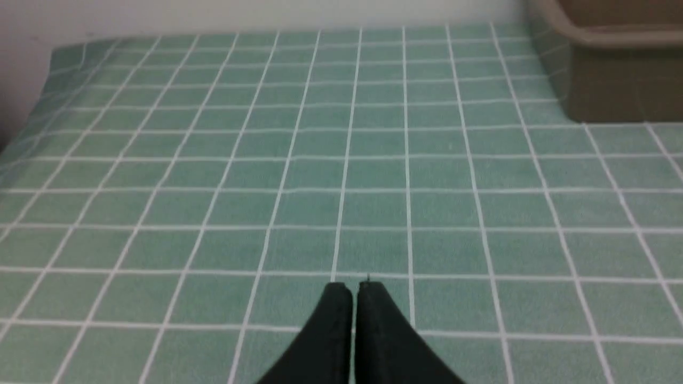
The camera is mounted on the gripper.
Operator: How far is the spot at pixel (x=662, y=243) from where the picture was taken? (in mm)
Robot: The estimated depth of the spot at pixel (x=662, y=243) from the camera is 311 mm.
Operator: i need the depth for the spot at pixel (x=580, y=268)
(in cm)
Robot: The depth of the spot at pixel (x=580, y=268) is 30.3 cm.
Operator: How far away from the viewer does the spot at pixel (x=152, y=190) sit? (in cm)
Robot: Seen from the camera, the spot at pixel (x=152, y=190) lies at a depth of 38.5 cm.
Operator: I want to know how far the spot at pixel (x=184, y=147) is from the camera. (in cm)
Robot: The camera sees the spot at pixel (x=184, y=147) at a depth of 42.5 cm.
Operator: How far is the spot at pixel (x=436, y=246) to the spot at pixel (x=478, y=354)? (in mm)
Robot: The distance of the spot at pixel (x=436, y=246) from the spot at pixel (x=478, y=354) is about 80 mm.
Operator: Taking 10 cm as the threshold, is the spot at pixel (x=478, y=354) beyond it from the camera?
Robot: Yes
